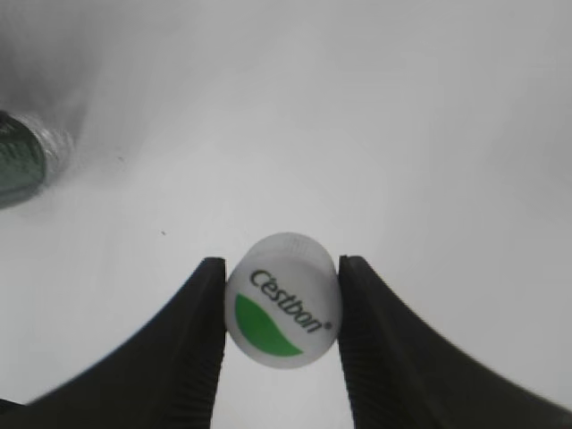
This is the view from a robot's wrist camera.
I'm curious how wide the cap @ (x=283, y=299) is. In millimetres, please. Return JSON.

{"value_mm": 29}

